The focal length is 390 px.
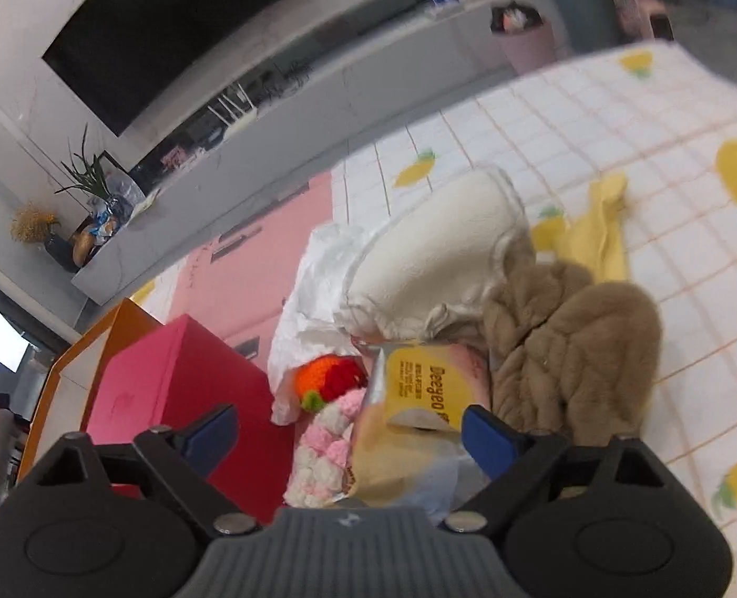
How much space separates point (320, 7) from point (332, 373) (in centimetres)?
174.0

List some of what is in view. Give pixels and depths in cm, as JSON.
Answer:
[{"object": "brown fluffy scarf", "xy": [584, 346], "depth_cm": 16.0}, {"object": "cream pouch", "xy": [431, 256], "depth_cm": 23.0}, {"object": "pink bin", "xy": [526, 41], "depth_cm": 98.5}, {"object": "lemon-print tablecloth", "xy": [621, 136], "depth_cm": 29.0}, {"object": "yellow cloth", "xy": [600, 225], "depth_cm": 23.6}, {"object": "yellow snack bag", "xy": [421, 398], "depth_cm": 18.7}]

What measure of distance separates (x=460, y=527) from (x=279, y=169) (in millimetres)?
1803

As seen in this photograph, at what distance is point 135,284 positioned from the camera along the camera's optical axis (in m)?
2.017

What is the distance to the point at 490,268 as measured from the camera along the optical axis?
224 millimetres

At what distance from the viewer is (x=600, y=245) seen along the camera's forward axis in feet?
0.771

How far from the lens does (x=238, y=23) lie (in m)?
1.301

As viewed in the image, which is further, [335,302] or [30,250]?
[30,250]

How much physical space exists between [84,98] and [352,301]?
206.6 centimetres

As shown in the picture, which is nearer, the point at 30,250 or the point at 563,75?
the point at 563,75

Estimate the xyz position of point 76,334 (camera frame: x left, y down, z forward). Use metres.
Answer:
(1.968, 0.218, 2.124)

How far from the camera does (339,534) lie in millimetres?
52

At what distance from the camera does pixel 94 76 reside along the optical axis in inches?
52.25

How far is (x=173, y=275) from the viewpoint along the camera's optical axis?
603 mm

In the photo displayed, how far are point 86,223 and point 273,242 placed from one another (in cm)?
232.4

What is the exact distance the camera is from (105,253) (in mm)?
1934

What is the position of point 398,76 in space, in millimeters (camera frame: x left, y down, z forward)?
(-127, -898, 1405)

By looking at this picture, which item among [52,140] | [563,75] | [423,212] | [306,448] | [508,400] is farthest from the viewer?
[52,140]
